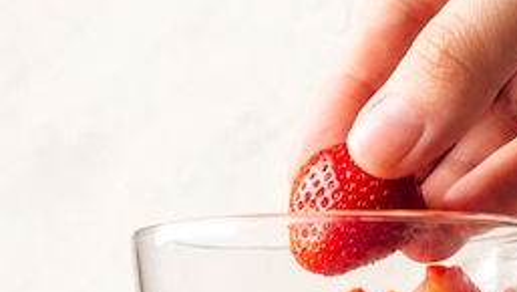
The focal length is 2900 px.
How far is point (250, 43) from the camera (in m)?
0.81
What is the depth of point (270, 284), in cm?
55.4
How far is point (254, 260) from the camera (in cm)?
55.6
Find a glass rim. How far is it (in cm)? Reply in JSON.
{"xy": [324, 216], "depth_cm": 54.6}
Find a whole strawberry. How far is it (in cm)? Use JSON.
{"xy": [347, 196], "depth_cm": 58.0}
